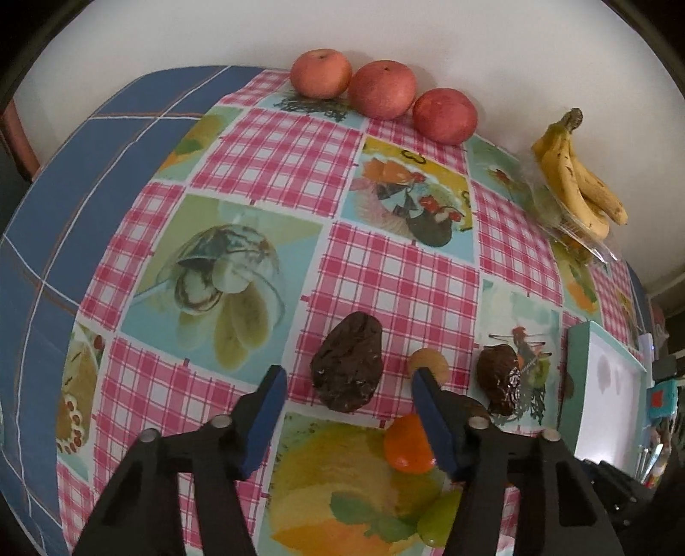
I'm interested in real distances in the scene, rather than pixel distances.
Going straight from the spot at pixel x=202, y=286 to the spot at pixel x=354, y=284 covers 9.9 cm.
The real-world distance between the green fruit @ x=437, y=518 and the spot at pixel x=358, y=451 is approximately 6.6 cm.
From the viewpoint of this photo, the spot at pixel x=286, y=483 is 12.2 cm away.
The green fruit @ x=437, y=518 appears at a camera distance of 10.8 cm.
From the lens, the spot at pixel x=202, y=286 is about 14.8 cm away.
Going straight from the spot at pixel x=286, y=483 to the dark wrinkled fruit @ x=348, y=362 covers 8.3 cm.
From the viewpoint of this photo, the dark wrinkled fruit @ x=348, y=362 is 12.6 cm away.
